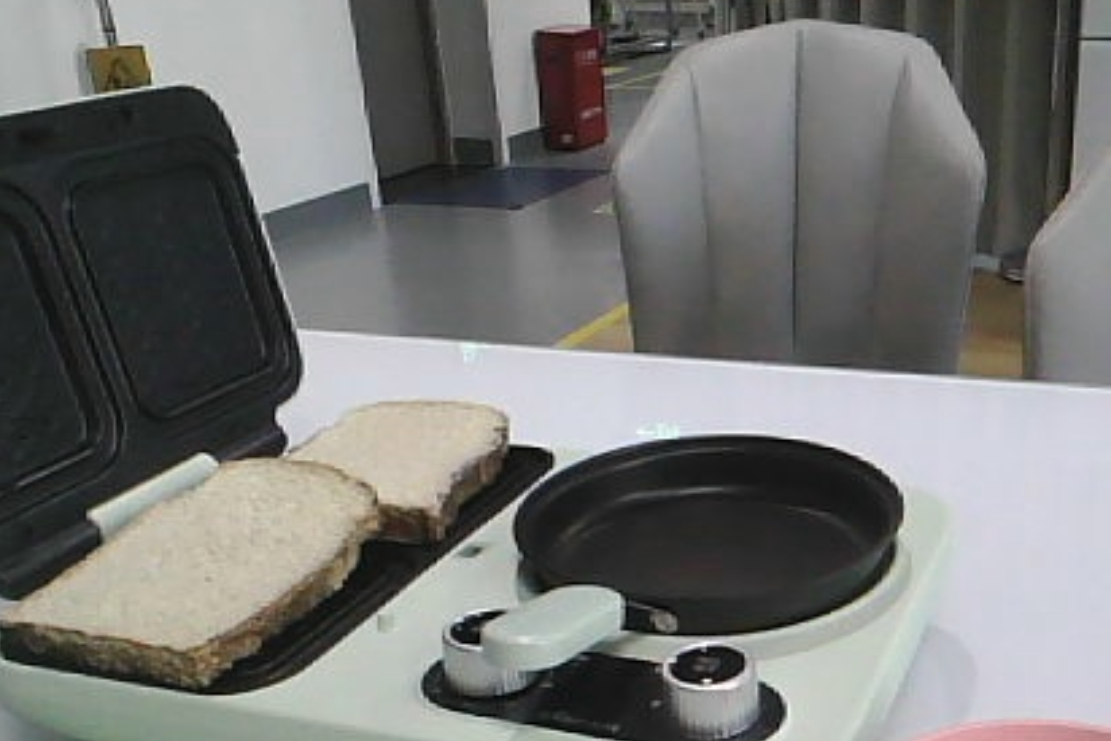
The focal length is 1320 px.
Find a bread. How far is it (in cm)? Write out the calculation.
Pixel: (227, 561)
Edges: (80, 667), (347, 476)
Apparent size = √((347 − 80)² + (667 − 476)²) = 328 px
Real size ≈ 13.3 cm
Depth = focal length × real size / apparent size = 1320 × 13.3 / 328 = 53.5 cm
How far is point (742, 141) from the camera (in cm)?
179.4
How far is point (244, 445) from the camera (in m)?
0.674
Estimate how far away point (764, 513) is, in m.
0.599
